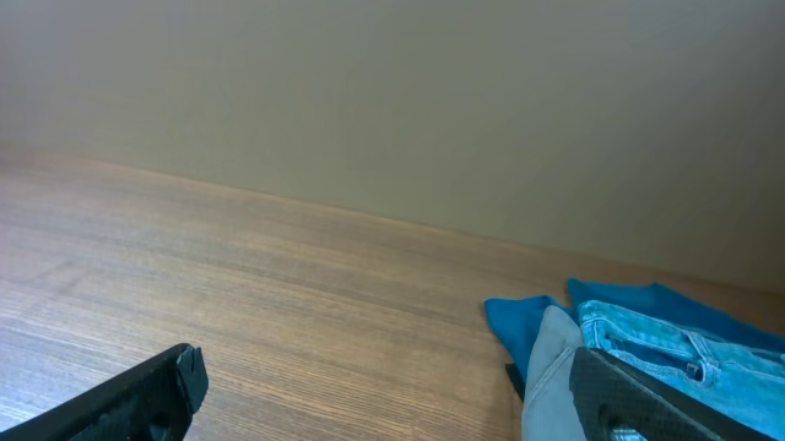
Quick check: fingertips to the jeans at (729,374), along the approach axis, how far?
18.6 centimetres.
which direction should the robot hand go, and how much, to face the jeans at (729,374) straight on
29.4 centimetres right; 19.4 centimetres down.
